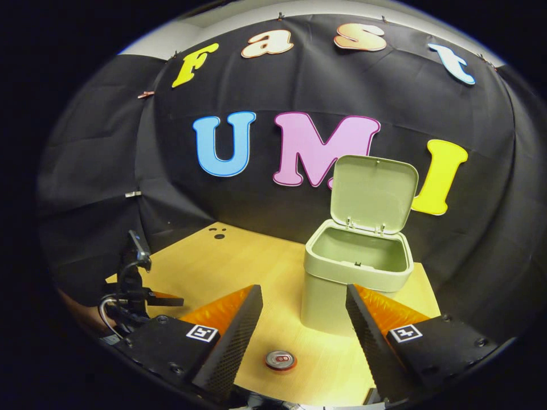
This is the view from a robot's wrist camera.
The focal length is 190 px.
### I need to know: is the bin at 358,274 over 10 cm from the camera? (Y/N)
Y

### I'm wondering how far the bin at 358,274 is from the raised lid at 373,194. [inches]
Around 8.6 in

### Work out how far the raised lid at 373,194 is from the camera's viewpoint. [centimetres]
Around 36.4 cm

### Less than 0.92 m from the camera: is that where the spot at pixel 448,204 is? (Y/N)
Y

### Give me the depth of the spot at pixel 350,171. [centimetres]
Around 37.2 cm

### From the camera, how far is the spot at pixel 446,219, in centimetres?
Around 43.7 cm

